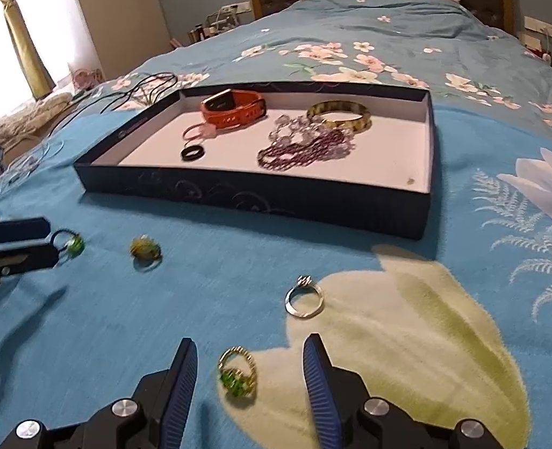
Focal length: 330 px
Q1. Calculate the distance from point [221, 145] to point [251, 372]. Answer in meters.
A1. 0.219

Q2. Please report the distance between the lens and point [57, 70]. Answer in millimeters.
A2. 2049

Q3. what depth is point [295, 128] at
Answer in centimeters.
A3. 27.1

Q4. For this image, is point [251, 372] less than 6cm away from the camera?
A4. Nope.

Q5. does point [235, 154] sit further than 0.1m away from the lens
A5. Yep.

